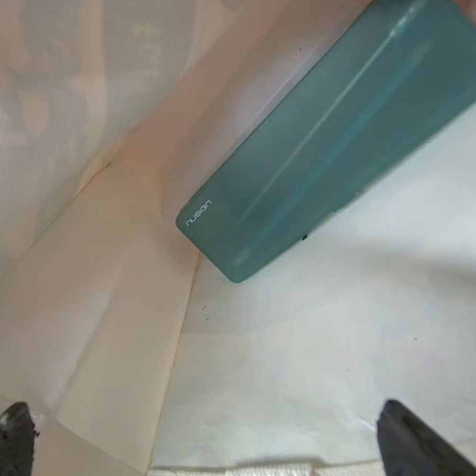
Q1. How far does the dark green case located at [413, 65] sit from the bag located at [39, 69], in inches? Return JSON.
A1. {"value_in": 7.0}

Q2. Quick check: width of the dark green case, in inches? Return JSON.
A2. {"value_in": 2.7}

